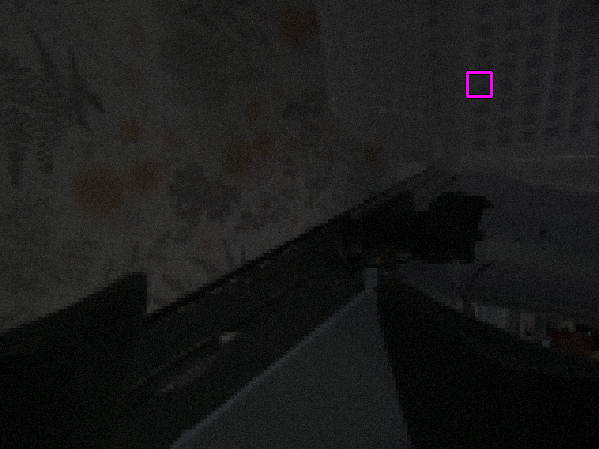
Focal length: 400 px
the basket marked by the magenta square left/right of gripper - Right
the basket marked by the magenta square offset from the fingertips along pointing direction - 12.7 cm
